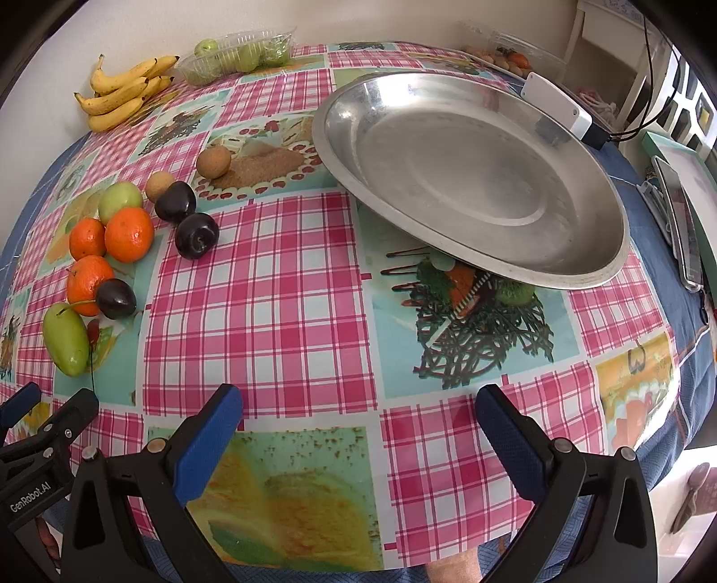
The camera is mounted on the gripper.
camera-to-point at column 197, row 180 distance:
17.1 cm
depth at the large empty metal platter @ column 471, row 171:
16.8 cm
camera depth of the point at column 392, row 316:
12.6 cm
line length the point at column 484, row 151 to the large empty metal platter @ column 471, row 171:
3.6 cm
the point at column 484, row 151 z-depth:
17.9 cm
